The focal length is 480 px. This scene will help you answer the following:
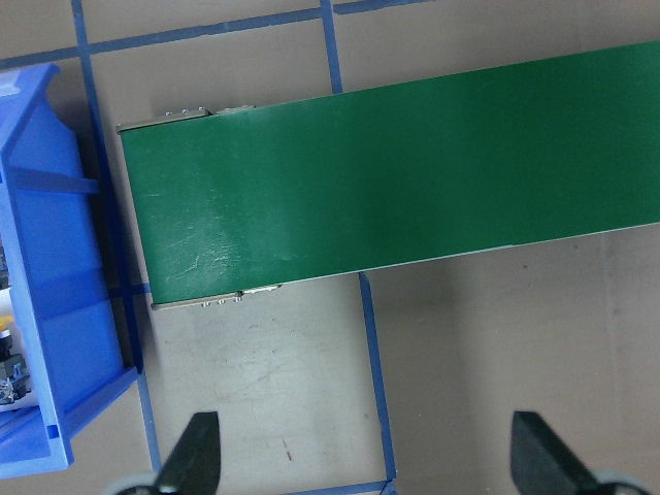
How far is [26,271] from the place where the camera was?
0.345 meters

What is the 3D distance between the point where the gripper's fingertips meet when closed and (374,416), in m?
0.351

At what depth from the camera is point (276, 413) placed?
492 millimetres

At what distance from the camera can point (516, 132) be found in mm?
402

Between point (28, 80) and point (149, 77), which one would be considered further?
point (149, 77)

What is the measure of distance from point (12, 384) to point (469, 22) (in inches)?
21.52

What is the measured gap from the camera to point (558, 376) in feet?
1.593

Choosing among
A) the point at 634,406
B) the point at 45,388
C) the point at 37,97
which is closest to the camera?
the point at 45,388

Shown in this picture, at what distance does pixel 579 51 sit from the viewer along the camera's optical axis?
0.460 metres

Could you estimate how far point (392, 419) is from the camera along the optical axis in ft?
1.610

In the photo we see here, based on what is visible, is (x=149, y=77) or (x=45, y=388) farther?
(x=149, y=77)

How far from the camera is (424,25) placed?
18.14 inches

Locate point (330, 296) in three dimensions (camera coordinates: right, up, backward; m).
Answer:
(-0.002, -0.047, -0.483)

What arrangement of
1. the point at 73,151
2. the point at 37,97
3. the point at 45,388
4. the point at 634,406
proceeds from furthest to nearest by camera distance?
the point at 634,406 > the point at 73,151 > the point at 37,97 > the point at 45,388

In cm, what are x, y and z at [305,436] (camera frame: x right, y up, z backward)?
(-2.8, -19.3, -49.3)

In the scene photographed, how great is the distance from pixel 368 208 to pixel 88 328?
0.275 m

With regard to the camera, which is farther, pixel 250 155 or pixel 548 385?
pixel 548 385

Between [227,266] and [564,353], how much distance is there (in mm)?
345

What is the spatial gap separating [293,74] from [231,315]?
0.246m

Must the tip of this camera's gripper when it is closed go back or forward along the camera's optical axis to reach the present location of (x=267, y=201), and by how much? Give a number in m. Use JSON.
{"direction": "forward", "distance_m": 0.247}

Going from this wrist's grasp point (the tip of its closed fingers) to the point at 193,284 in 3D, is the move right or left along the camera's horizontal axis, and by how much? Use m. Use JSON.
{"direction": "left", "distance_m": 0.133}

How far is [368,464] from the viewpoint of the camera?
0.494m

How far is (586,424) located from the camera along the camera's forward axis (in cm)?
48.9

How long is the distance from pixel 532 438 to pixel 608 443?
0.453 metres

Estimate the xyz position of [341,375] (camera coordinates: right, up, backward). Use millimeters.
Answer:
(9, -129, -488)

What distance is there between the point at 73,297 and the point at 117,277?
0.066 metres

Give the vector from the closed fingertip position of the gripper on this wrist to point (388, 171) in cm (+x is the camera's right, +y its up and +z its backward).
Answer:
(3.5, 12.3, -24.5)
